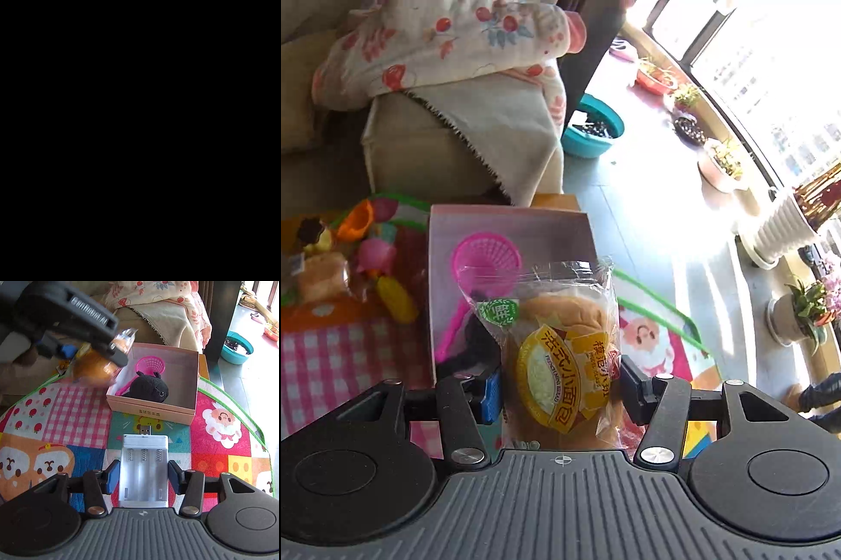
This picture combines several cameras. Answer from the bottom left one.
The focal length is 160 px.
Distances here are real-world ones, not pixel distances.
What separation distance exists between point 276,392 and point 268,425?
403 millimetres

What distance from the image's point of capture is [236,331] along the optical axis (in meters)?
1.444

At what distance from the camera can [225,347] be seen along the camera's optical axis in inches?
41.89

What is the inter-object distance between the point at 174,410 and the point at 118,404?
5.10 inches

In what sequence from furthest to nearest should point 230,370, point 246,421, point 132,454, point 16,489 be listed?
point 230,370, point 246,421, point 16,489, point 132,454

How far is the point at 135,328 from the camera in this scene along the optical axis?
453 millimetres

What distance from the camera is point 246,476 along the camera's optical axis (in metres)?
0.326

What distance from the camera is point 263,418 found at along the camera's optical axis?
94.5 cm

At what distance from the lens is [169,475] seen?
116 mm

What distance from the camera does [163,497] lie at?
0.112 meters

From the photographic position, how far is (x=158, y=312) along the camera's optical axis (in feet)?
1.360

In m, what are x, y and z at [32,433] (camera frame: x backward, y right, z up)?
(-0.396, -0.315, -0.035)

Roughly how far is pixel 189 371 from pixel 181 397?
0.091 metres

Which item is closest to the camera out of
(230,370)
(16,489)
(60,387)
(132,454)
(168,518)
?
(168,518)

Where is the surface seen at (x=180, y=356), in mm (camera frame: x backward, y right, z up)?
(-428, 116, 187)

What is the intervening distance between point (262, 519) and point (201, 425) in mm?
349

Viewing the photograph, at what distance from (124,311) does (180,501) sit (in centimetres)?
56.3

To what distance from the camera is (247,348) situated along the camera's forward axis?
1136 mm

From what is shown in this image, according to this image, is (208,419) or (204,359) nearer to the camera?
(208,419)

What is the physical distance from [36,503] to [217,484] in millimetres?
95

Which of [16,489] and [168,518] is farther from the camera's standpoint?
[16,489]

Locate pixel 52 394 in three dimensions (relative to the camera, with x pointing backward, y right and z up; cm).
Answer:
(-45.4, -27.7, 8.3)

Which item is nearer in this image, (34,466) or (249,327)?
(34,466)
